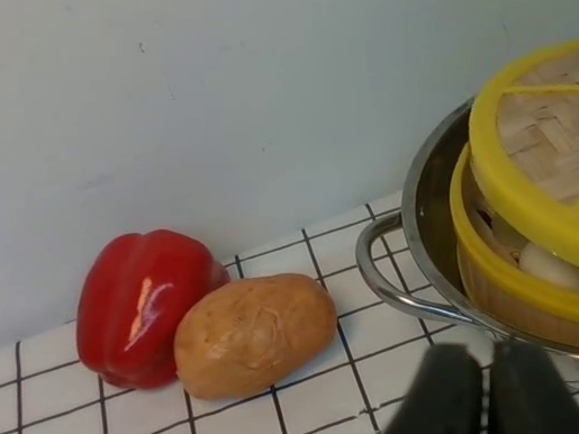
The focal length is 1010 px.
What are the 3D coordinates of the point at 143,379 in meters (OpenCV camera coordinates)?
(-0.081, 0.092, 0.608)

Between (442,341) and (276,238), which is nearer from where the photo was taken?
(442,341)

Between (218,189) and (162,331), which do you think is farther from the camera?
(218,189)

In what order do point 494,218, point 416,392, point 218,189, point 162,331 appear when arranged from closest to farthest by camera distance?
point 416,392 → point 494,218 → point 162,331 → point 218,189

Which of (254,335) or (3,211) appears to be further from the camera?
(3,211)

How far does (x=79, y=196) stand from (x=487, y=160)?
0.855 feet

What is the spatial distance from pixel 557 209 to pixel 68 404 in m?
0.32

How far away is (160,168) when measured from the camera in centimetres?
65.2

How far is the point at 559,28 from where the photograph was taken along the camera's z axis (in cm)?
68.1

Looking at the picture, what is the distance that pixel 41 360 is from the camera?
2.193 feet

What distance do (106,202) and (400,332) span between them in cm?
19.9

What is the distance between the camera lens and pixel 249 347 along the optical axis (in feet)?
1.86

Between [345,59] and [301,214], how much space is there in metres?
0.12

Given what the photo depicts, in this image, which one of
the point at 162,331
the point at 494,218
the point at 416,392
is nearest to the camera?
the point at 416,392

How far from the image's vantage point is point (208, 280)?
2.023 ft

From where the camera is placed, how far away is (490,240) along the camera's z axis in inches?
20.70

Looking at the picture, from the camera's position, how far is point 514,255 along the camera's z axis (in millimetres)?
520

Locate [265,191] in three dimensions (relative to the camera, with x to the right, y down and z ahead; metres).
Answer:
(-0.015, -0.017, 0.686)

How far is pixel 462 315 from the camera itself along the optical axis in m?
0.52

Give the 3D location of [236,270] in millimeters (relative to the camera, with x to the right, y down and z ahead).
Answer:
(-34, 35, 691)

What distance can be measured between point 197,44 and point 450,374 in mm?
524

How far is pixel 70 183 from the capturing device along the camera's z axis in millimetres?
640

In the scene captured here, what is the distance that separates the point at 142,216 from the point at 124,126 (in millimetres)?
67
